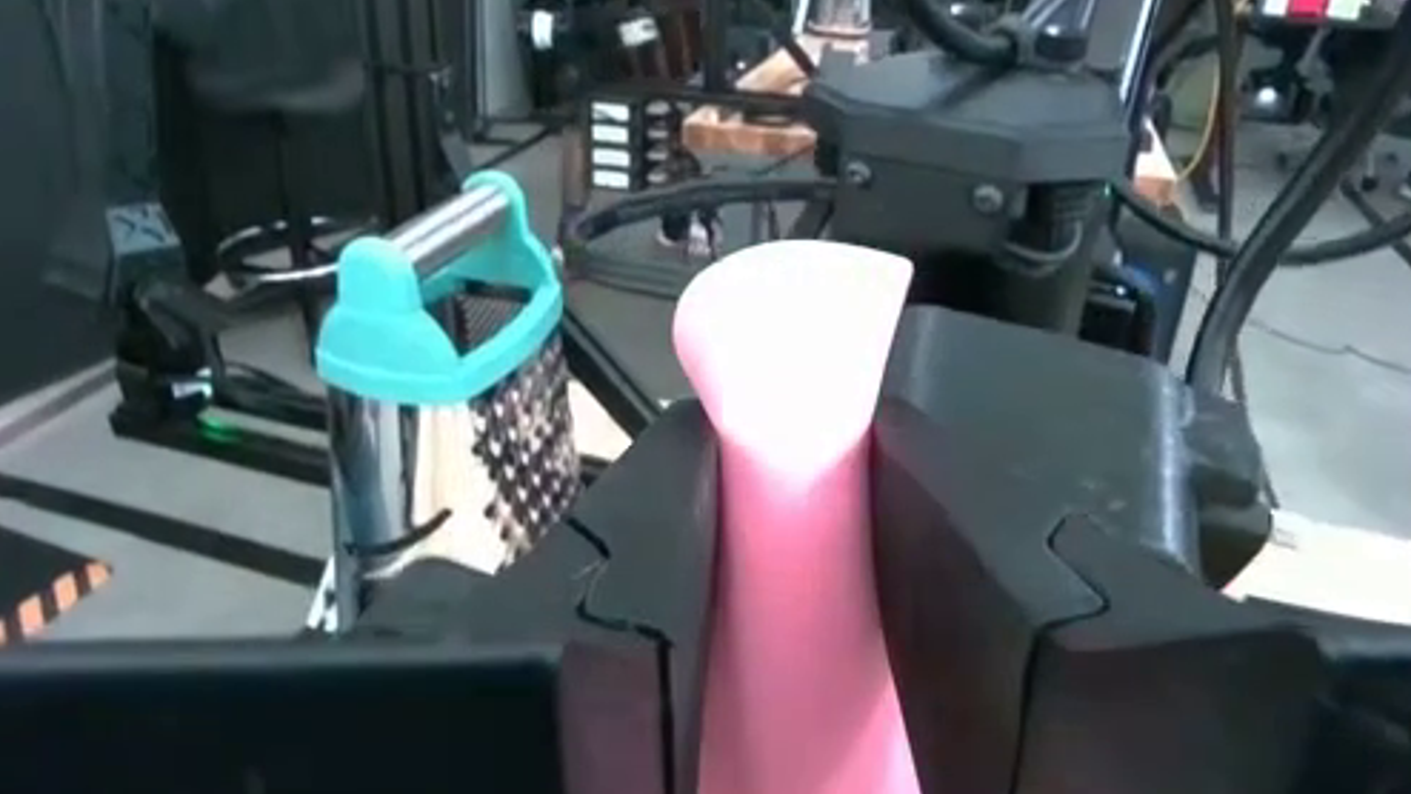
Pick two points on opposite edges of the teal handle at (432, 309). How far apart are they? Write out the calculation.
True span: about 12.1 cm
Edges: (318, 373), (543, 248)
Span in pixels = sqrt((543 - 318)^2 + (373 - 248)^2) = 257 px
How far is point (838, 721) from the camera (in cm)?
9.4
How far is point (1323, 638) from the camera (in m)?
0.04
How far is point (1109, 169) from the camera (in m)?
0.17
